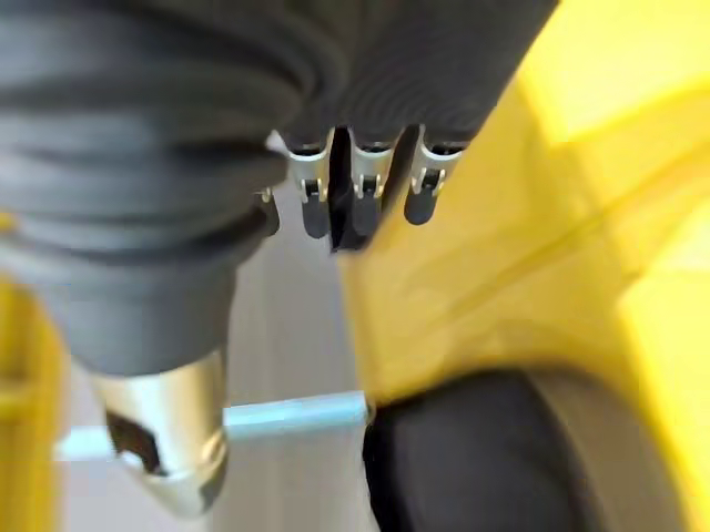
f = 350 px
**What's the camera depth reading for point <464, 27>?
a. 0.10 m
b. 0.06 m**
b

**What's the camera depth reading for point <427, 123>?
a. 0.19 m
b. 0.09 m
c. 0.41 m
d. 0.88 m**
b

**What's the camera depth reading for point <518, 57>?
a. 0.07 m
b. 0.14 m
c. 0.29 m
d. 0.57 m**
a

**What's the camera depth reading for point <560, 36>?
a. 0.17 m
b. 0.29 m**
a

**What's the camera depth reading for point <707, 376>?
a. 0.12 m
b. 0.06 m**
a

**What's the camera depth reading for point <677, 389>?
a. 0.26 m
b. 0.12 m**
b

